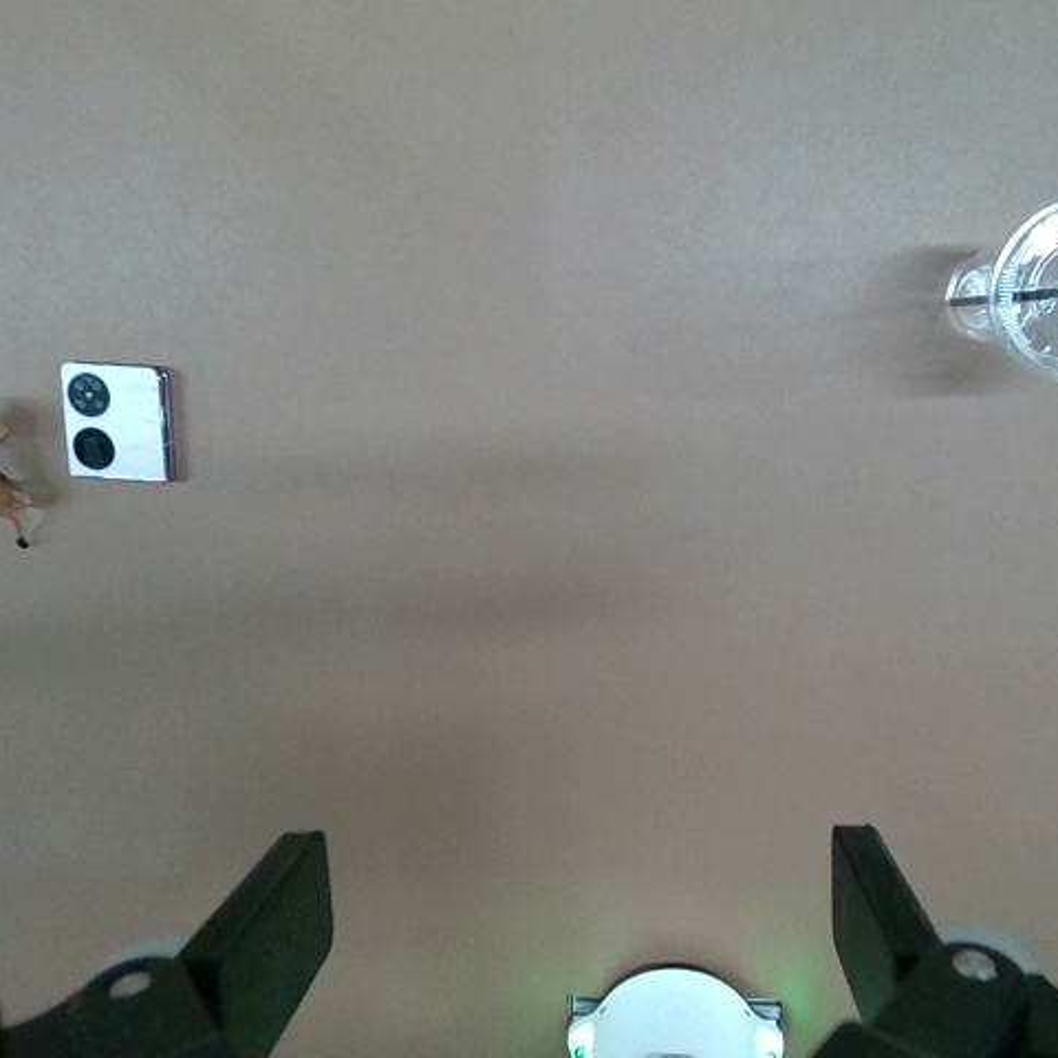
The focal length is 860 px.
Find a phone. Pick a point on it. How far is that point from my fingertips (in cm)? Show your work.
Where the fingertips would meet: pixel (581, 843), depth ≈ 16.4 cm
Phone: pixel (115, 402), depth ≈ 62.2 cm
Ahead = object depth − fingertip depth = 62.2 − 16.4 = 45.8 cm
Right of the fingertips ≈ -37.3 cm
Down from the fingertips ≈ -15.6 cm
Total distance = √(ahead² + right² + down²) = √(45.8² + (-37.3)² + (-15.6)²) = 61.1 cm
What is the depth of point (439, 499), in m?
0.645
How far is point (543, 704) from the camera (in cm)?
68.0
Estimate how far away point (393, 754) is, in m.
0.696
